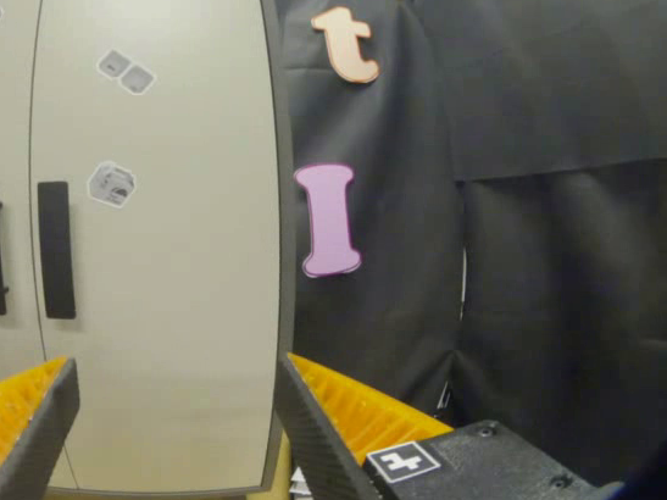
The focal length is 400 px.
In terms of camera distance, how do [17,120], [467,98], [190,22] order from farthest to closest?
1. [467,98]
2. [190,22]
3. [17,120]

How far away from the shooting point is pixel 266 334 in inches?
16.13

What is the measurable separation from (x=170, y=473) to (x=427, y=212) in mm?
964

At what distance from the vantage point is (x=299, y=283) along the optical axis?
1009 mm

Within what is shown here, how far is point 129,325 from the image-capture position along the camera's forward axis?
0.35 m

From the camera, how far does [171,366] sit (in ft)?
1.23

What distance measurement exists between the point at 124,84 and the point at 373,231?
830mm

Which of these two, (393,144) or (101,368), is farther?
(393,144)

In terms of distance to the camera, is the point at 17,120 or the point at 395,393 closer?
the point at 17,120

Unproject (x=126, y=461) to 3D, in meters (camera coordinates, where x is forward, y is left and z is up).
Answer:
(0.376, 0.221, -0.314)

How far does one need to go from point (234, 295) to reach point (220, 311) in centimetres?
2.4

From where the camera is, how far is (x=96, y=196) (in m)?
0.32

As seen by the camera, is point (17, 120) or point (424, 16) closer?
point (17, 120)

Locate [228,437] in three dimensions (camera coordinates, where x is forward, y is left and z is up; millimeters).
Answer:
(419, 103, -262)

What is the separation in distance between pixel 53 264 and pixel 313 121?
82.7cm

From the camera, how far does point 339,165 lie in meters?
1.01

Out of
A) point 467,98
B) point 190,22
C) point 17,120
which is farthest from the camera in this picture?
point 467,98

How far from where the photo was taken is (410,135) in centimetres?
108.7

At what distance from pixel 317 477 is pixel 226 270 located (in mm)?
303

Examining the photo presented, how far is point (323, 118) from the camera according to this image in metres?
0.99

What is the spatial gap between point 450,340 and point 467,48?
3.249 feet

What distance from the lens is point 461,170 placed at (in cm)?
111.2

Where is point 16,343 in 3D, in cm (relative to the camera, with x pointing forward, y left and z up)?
(30.3, 31.9, -12.7)
